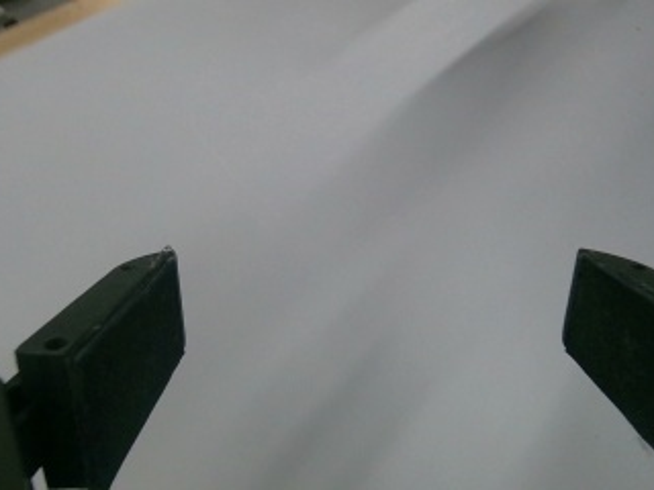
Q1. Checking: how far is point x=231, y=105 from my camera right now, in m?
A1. 0.283

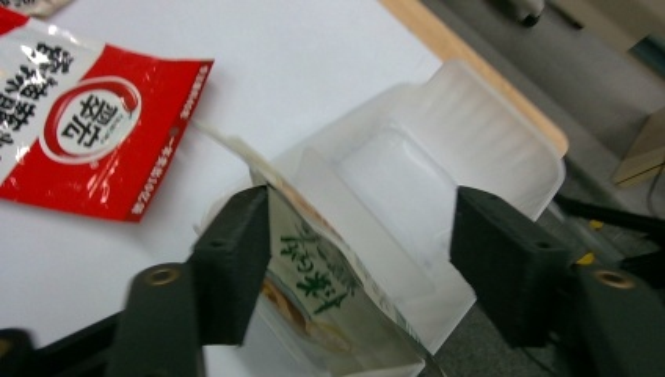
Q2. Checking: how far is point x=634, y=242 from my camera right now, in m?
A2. 1.186

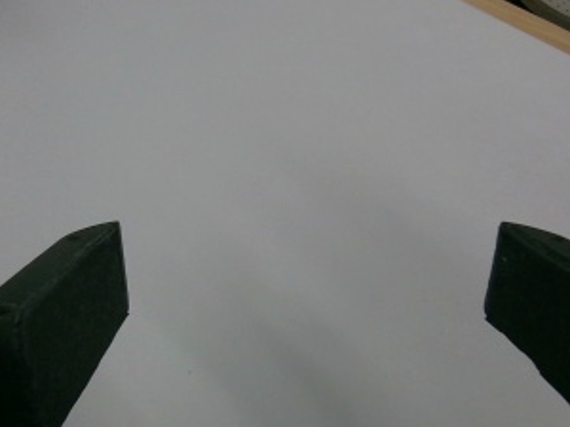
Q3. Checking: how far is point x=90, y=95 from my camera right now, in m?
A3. 0.238

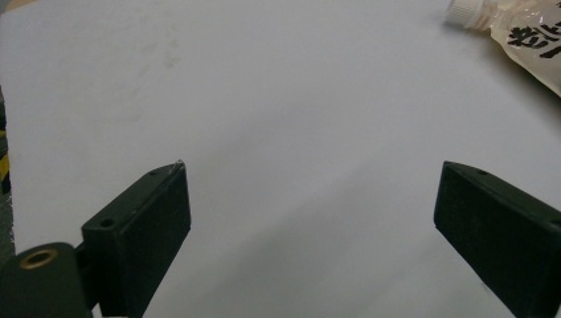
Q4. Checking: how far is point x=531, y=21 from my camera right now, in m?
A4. 0.190

